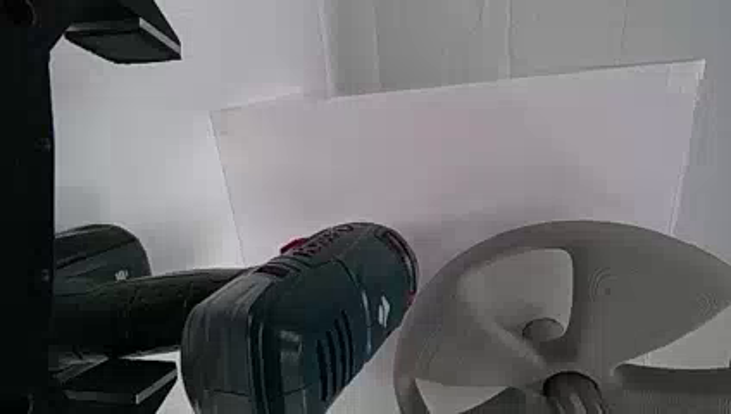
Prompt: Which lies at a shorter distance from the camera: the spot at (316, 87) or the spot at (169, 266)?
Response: the spot at (169, 266)

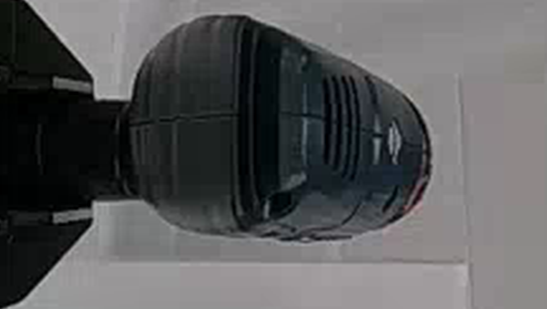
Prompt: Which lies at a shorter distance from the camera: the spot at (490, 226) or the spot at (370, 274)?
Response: the spot at (370, 274)

